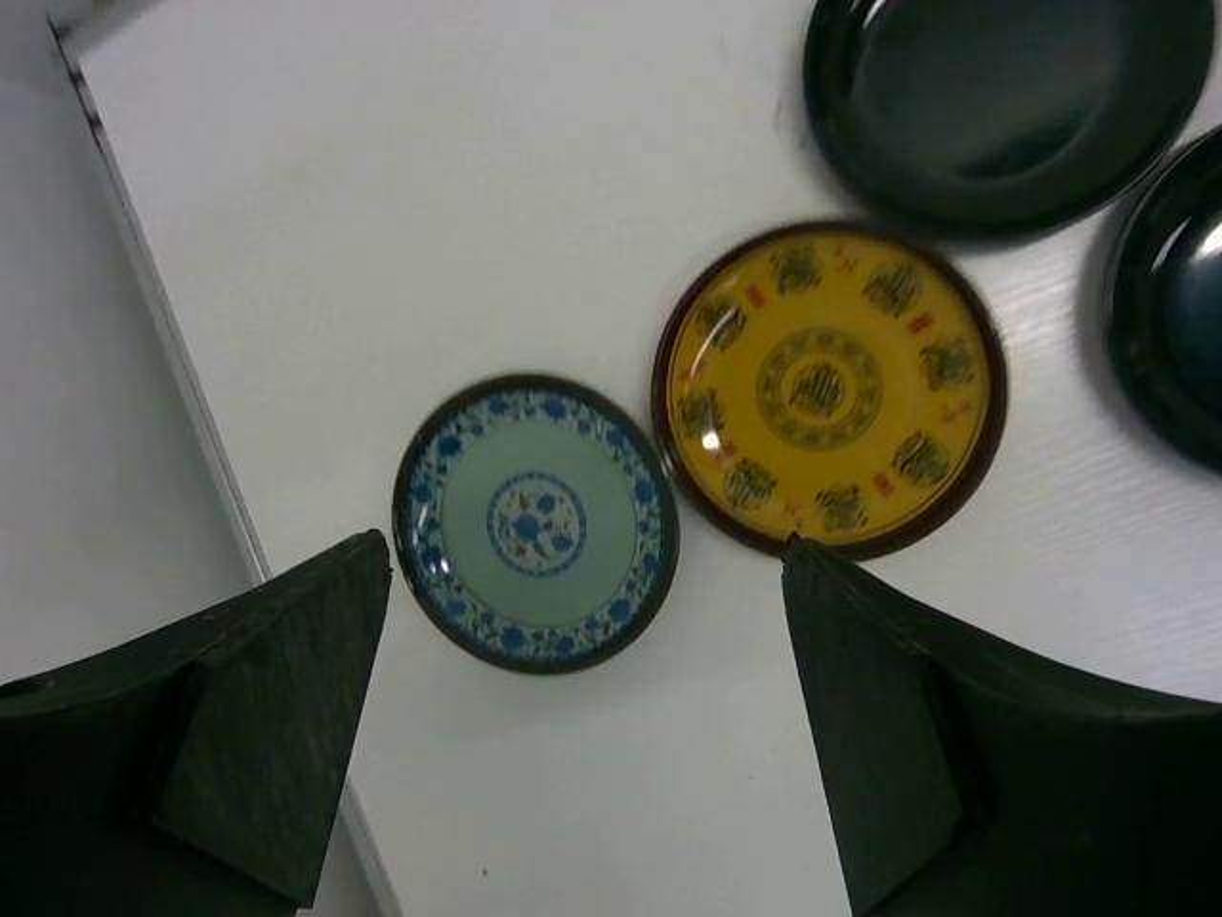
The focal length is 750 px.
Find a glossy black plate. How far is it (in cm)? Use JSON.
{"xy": [978, 119], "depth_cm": 31.1}
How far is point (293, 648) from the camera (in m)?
0.106
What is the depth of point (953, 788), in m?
0.076
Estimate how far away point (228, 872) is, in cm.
8.9
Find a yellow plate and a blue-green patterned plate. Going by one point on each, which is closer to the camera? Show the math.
Yellow plate: pixel (829, 371), depth ≈ 33.9 cm
Blue-green patterned plate: pixel (537, 524), depth ≈ 38.0 cm
Comparison: 33.9 < 38.0
Closer: yellow plate
